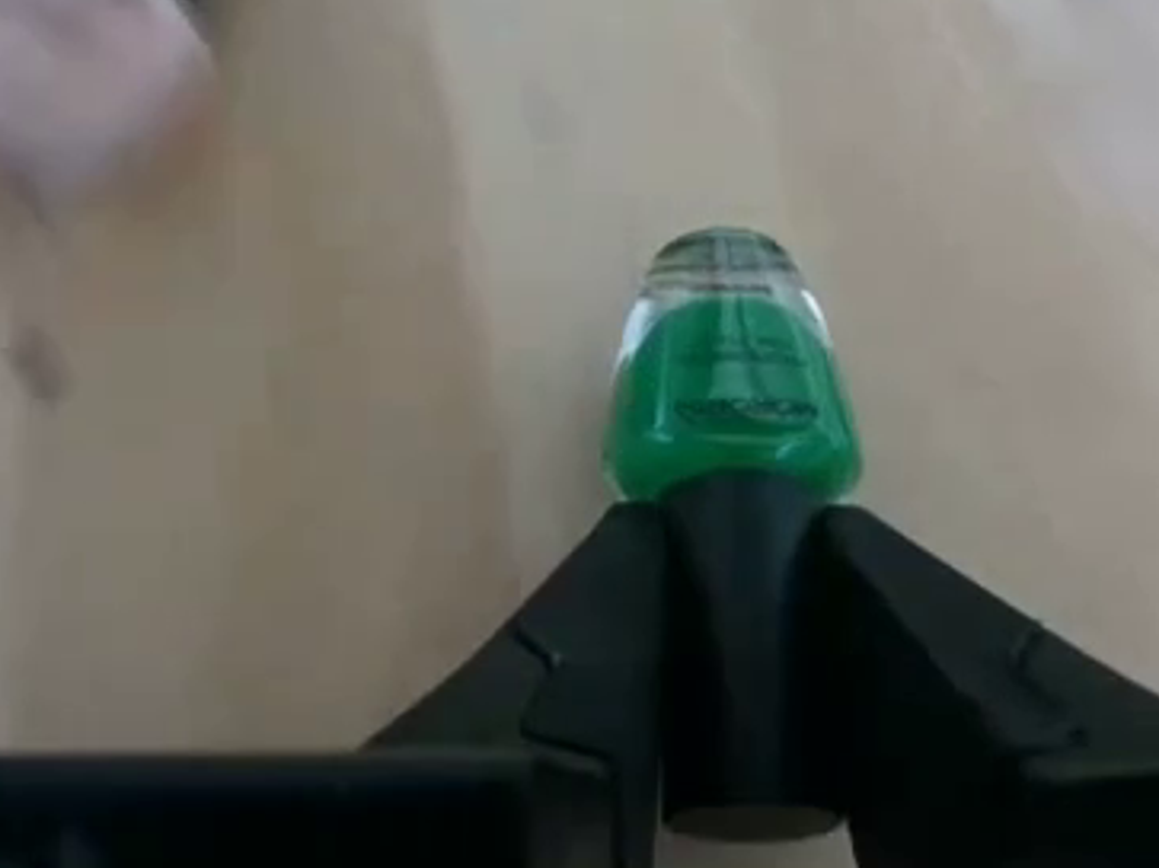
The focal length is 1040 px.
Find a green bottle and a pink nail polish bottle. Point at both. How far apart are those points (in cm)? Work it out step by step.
Green bottle: pixel (732, 403), depth ~ 10.1 cm
Pink nail polish bottle: pixel (36, 94), depth ~ 10.7 cm
Difference across the image ~ 7.9 cm
Depth difference = 10.7 - 10.1 = 0.6 cm
Total distance = sqrt(difference across the image**2 + depth difference**2) = sqrt(7.9**2 + 0.6**2) = 7.9 cm
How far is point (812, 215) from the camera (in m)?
0.137
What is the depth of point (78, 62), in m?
0.107
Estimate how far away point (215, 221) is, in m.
0.113
